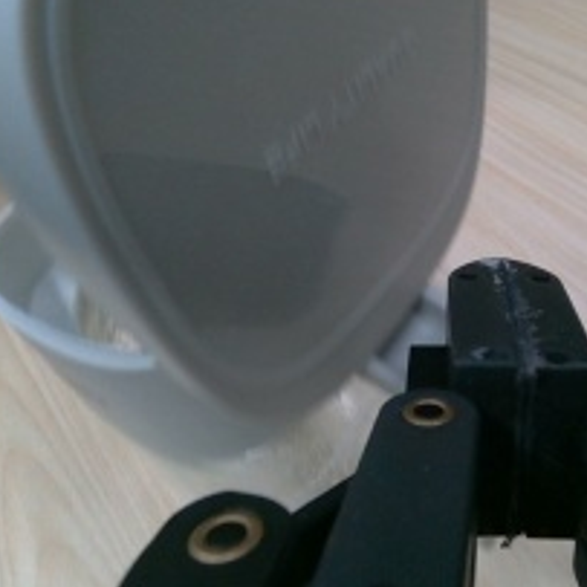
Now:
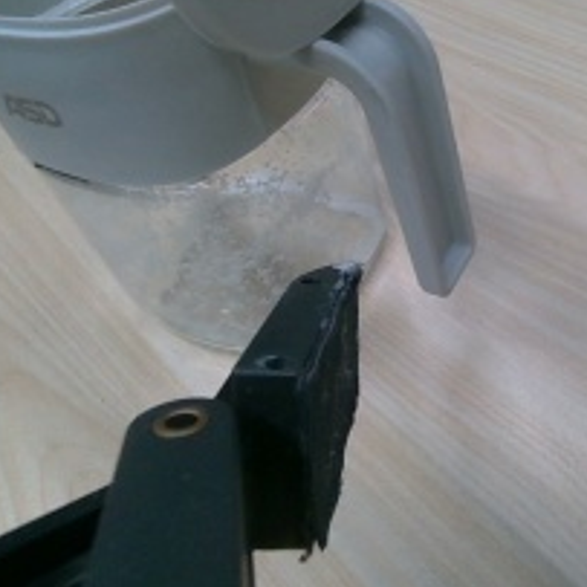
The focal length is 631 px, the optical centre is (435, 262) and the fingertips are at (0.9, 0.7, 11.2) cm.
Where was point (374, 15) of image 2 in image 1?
[427, 307]
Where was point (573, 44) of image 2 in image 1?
out of view
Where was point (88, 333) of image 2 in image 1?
[127, 500]
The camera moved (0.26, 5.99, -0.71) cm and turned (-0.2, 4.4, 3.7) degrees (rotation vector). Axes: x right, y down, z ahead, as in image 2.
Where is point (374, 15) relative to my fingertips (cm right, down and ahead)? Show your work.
Match in image 1: (427, 307)
Lens distortion: small
Without the rotation = (427, 307) rotated by (0.2, -4.4, -3.7) degrees = (381, 307)
Shift in y = 307 - 15 = 292 px
Pixels from centre = 307 - 262 = 45 px
Depth = (focal length * move down - pixels from centre * move ahead) / shift = (631 * 5.99 - 45 * (-0.71)) / 292 = (3779.69 - (-31.95)) / 292 = 3811.64 / 292 = 13.1 cm
Right of the camera = (x - centre x) * depth / focal length = (374 - 435) * 13.1 / 631 = -1.3 cm
Down from the camera = (y - centre y) * depth / focal length = (15 - 262) * 13.1 / 631 = -5.1 cm
Offset = (right, down, depth) - fingertips = (-1.3, -5.1, 13.1) - (0.9, 0.7, 11.2) = (-2.2, -5.8, 1.9) cm
Would closing now pinch that exact spot? no
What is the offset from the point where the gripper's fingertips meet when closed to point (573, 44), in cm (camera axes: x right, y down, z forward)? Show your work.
Match in image 1: out of view, so can't triangulate
Depth: about 28.6 cm
Right of the camera = (x - centre x) * depth / focal length = (573 - 435) * 28.6 / 631 = 6.3 cm
Down from the camera = (y - centre y) * depth / focal length = (44 - 262) * 28.6 / 631 = -9.9 cm
Offset = (right, down, depth) - fingertips = (6.3, -9.9, 28.6) - (0.9, 0.7, 11.2) = (5.4, -10.6, 17.4) cm
Would closing now pinch that exact spot? no
